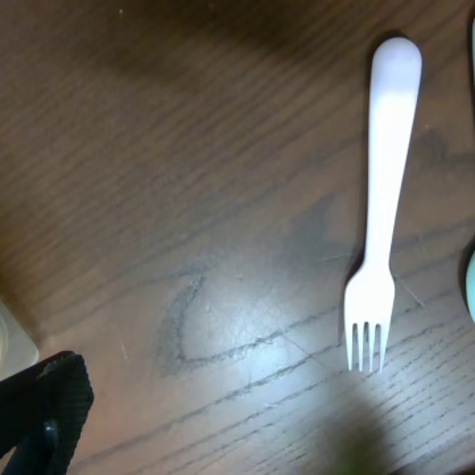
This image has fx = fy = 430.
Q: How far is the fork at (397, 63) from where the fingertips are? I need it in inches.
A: 6.0 inches
